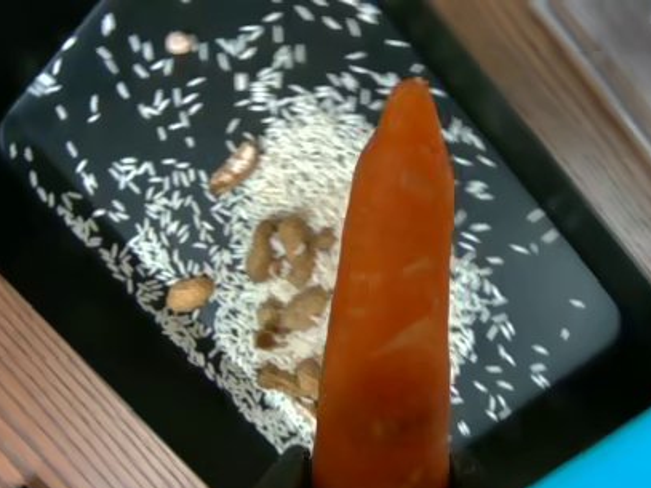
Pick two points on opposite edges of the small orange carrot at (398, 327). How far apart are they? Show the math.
Real span ≈ 2.1 cm
Opposite edges: (328, 326), (448, 329)
Apparent span = √((448 − 328)² + (329 − 326)²) = 120 px
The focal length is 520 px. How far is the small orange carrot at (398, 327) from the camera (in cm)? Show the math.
Distance = focal length × real span ÷ apparent span = 520 × 2.1 ÷ 120 = 9.1 cm
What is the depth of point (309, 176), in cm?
21.6
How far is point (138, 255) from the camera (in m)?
0.236
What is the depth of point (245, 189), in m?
0.222
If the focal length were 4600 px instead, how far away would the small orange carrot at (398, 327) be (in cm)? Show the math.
Distance = focal length × real span ÷ apparent span = 4600 × 2.1 ÷ 120 = 80.5 cm
